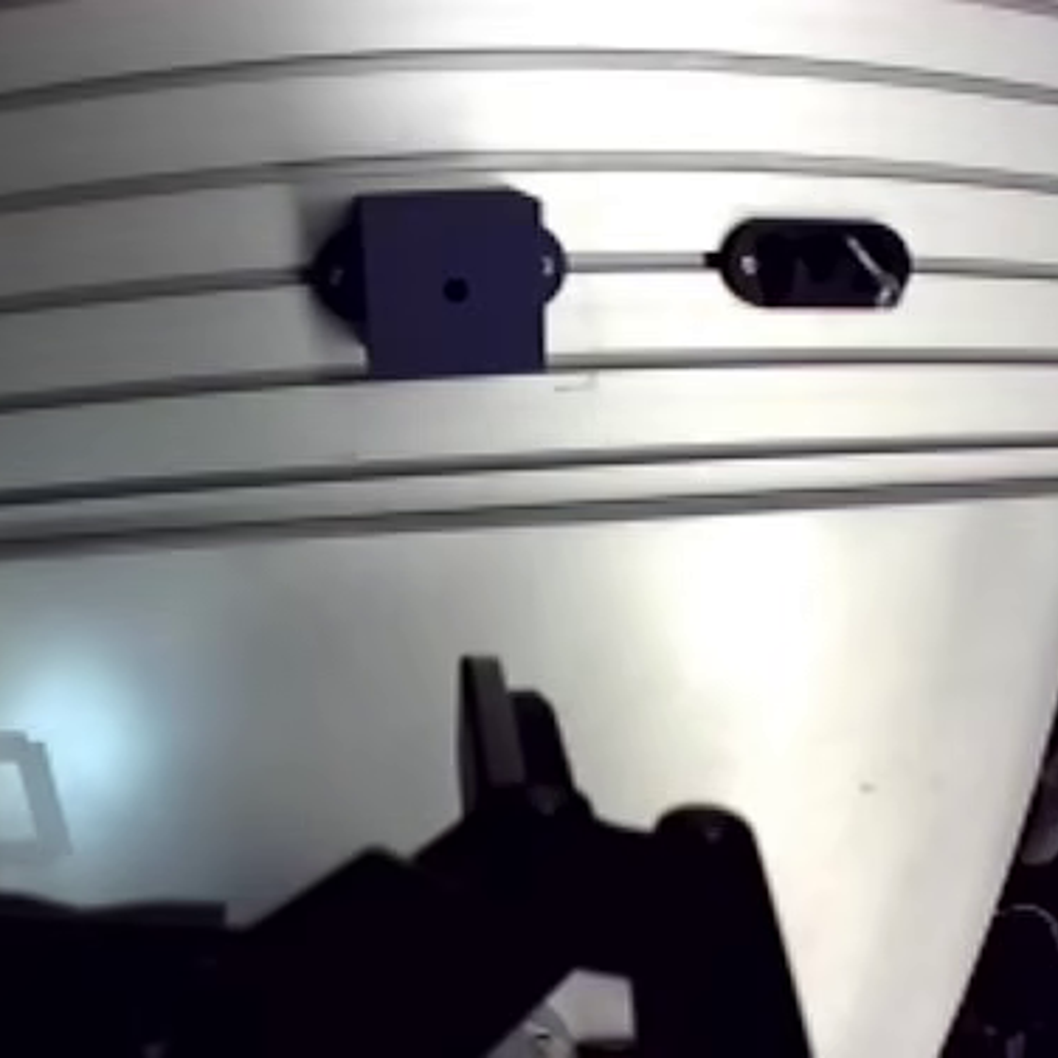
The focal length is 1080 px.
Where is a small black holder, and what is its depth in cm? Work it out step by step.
Location: (440, 268)
Endpoints: (432, 192), (441, 374)
Size in the image = √((441 − 432)² + (374 − 192)²) = 182 px
Real size ≈ 7.7 cm
Depth = focal length × real size / size in the image = 1080 × 7.7 / 182 = 45.7 cm
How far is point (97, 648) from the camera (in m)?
0.559
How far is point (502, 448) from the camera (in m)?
0.536
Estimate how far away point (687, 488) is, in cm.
54.9
